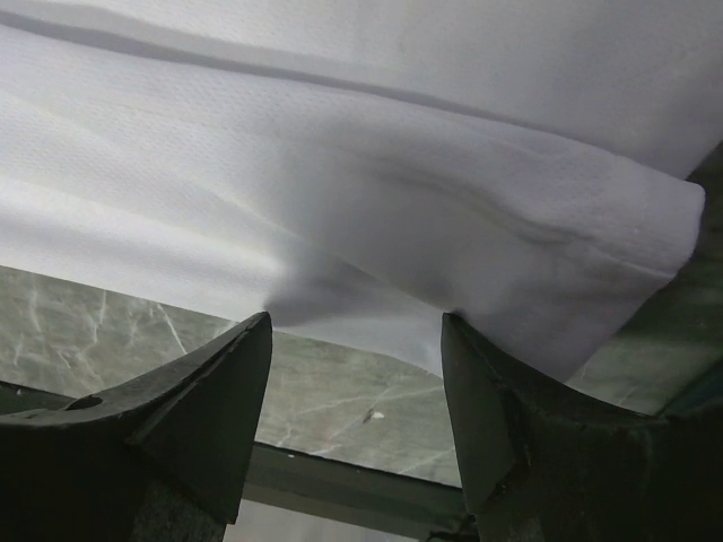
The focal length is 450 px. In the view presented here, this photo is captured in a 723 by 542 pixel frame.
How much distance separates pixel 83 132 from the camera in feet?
0.40

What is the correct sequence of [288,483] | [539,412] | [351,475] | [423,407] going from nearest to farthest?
[539,412] < [423,407] < [351,475] < [288,483]

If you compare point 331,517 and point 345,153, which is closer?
point 345,153

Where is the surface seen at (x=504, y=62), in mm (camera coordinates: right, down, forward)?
(28, -43, 92)

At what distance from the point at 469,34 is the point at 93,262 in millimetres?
149

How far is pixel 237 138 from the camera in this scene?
115 mm

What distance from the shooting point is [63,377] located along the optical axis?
0.846 feet

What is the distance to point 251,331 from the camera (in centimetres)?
12.4

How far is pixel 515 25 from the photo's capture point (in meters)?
0.09

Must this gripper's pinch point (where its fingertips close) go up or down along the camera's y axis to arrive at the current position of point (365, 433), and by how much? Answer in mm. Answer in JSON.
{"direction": "down", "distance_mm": 67}

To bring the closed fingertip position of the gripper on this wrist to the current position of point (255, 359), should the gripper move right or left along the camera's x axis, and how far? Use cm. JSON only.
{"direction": "left", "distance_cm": 2.8}

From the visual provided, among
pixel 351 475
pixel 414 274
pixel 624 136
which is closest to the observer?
pixel 624 136

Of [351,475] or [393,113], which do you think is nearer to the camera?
[393,113]

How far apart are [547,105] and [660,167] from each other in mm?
30

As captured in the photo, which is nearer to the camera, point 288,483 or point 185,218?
point 185,218

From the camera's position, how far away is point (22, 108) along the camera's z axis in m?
0.12

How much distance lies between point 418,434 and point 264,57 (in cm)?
18.3

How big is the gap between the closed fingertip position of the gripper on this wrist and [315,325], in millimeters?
20

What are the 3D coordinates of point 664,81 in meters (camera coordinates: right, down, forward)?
(0.059, -0.038, 0.088)

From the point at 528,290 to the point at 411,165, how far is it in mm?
51

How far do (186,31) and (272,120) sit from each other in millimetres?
26

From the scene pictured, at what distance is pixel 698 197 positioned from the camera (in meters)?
0.10

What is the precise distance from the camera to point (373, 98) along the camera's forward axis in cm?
10.3

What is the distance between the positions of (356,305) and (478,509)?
0.243 ft

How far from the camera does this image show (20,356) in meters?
0.25

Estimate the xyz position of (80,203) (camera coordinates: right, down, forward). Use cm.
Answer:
(-9.4, -2.1, 14.3)

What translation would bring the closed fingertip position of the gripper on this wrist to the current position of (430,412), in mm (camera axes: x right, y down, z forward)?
(33, 47, 51)
